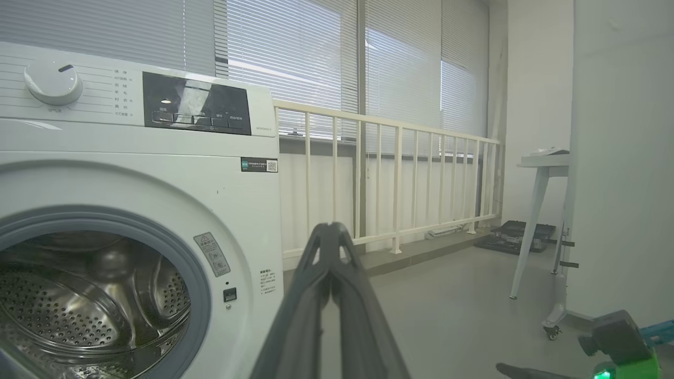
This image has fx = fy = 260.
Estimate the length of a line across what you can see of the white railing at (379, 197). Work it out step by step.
Real size ≈ 78.6 cm
Opposite edges: (371, 242), (393, 120)
Size in the image = √((393 - 371)² + (242 - 120)²) = 124 px
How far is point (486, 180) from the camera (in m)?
2.38
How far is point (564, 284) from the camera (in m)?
1.03
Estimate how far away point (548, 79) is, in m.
2.20
